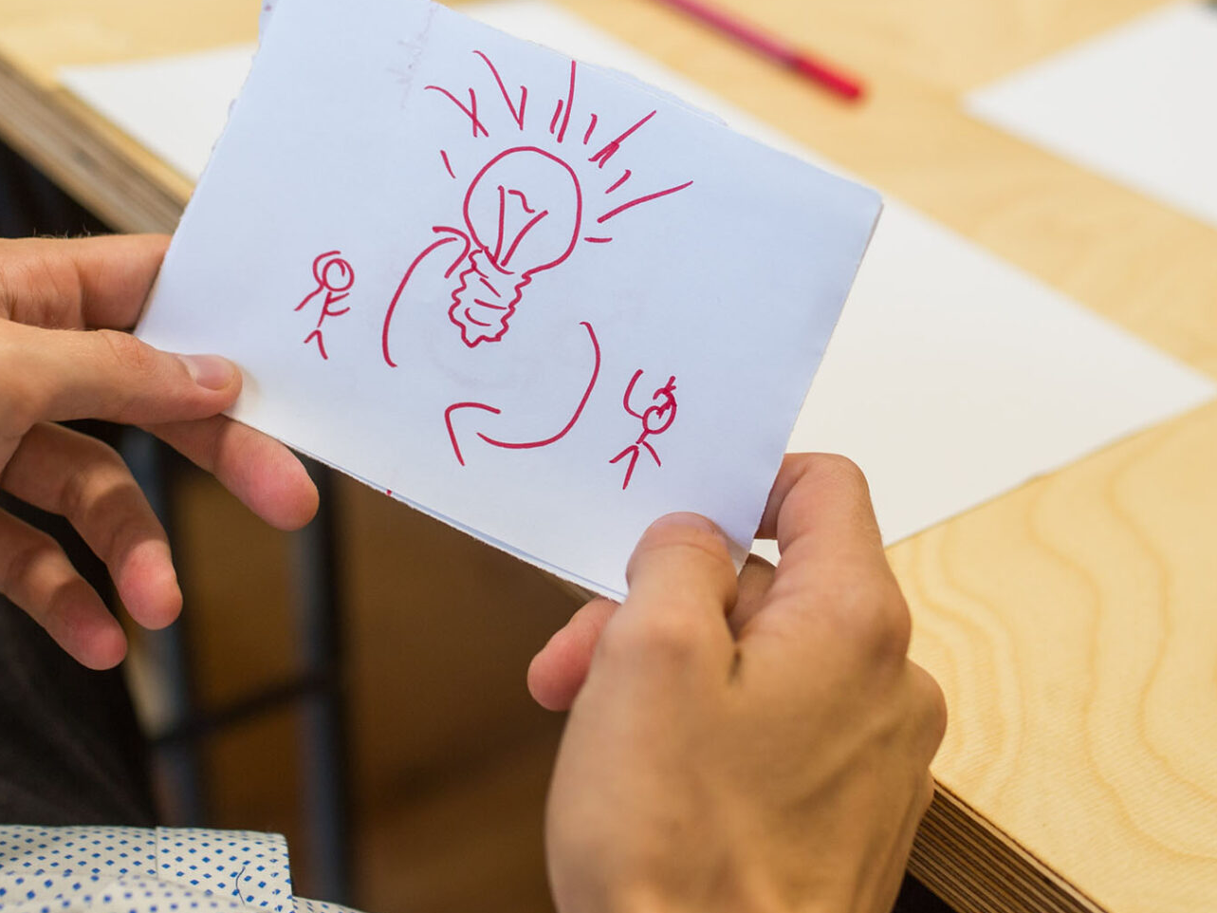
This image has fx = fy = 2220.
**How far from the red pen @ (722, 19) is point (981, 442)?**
I'd say 0.200 m.

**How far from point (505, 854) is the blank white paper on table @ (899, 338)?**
I'd say 0.536 m.

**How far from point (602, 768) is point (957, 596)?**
I'd say 0.105 m.

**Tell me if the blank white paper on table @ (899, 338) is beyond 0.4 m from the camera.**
Yes

